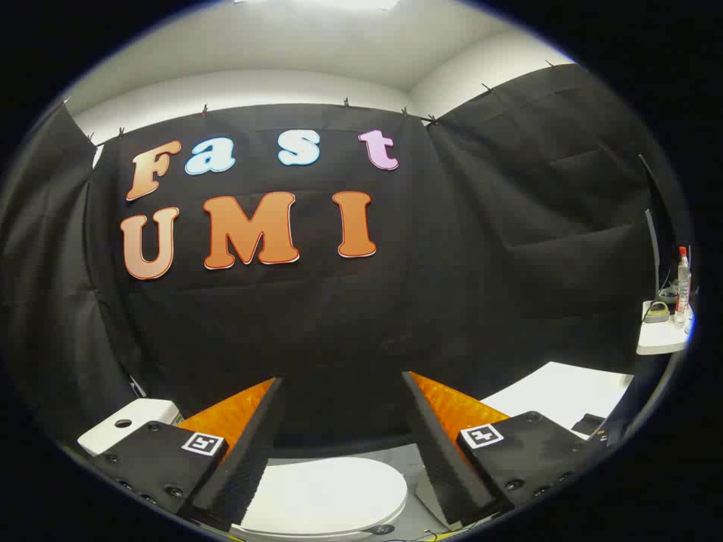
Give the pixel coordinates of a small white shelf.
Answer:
(660, 339)

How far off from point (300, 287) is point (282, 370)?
41.4cm

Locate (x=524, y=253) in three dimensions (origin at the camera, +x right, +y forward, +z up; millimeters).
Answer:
(793, 1008, 106)

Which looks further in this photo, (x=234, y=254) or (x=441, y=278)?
(x=441, y=278)

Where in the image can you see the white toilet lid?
(326, 492)

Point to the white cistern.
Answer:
[127, 426]

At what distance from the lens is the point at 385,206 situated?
1184 millimetres

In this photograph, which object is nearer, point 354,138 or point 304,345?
point 304,345

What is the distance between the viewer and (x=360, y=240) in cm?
109.7

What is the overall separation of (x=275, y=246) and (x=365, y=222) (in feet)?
1.411

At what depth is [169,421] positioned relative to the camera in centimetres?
33.7

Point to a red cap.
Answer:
[683, 252]

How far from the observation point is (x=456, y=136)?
4.332 ft

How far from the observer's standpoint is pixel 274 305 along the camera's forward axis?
0.930 m

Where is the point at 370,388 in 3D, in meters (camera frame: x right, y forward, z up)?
(0.054, 1.029, -0.627)

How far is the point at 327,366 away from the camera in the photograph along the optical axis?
0.976 metres

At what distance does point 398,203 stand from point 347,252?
42.1 centimetres

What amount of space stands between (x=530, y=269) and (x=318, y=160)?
119.2 centimetres

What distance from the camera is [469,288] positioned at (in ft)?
4.037

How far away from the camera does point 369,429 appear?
1.021 metres

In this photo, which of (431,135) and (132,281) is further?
(431,135)
